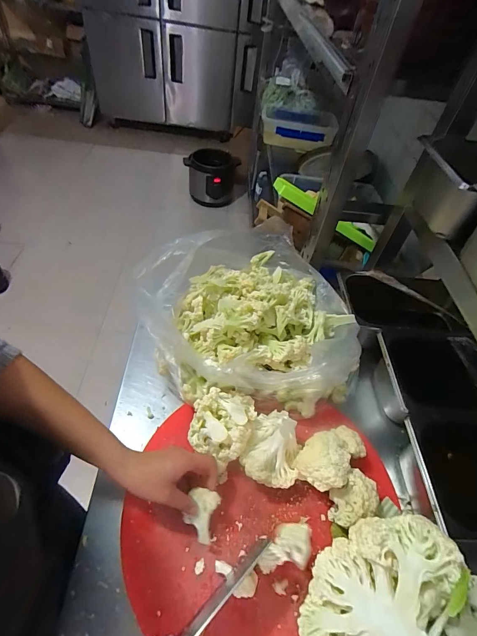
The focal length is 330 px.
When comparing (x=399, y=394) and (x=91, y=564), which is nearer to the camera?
(x=91, y=564)

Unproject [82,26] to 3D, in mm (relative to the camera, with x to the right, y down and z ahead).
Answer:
(-983, -1837, 2113)

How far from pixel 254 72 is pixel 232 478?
239.3 cm

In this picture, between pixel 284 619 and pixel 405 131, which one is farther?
pixel 405 131

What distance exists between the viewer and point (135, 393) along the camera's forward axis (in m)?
0.59

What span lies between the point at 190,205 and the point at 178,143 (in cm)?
47.1

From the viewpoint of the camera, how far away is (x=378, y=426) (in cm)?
62.1

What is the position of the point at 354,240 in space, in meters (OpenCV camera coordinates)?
(0.322, -0.213, 0.903)

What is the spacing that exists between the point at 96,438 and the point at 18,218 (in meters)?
2.54

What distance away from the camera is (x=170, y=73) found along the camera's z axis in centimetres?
230.9

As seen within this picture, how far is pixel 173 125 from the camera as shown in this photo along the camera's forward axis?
8.346 ft

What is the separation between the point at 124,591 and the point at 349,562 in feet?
0.96

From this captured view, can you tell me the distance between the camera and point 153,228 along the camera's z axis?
2552 mm

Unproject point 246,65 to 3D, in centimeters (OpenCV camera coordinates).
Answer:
(5.4, -159.9, 210.1)

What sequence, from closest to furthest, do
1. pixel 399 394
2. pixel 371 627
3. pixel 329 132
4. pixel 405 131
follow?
pixel 371 627 → pixel 399 394 → pixel 405 131 → pixel 329 132

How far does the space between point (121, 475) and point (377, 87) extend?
0.75 meters

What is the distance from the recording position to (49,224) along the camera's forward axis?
2.44 meters

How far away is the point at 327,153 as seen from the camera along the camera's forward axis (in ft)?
4.41

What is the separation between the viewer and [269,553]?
0.42 meters

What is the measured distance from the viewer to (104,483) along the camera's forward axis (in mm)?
490

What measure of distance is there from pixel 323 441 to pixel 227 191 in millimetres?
1943

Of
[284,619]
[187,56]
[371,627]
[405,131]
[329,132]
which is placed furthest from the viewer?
[187,56]

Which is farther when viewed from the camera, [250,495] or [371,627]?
[250,495]
